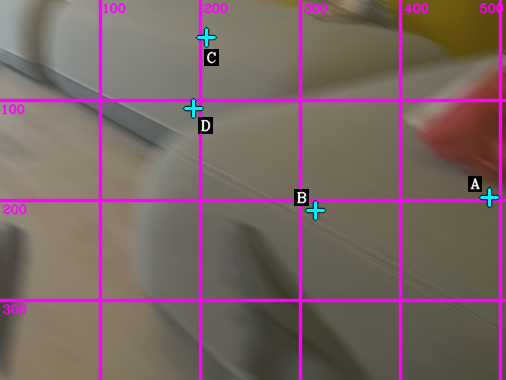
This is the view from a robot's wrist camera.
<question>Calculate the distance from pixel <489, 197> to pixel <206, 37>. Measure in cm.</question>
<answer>79.8</answer>
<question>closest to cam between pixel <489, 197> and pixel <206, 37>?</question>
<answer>pixel <489, 197></answer>
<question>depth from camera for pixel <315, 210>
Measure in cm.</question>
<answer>52.5</answer>
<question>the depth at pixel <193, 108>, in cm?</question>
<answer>120.1</answer>
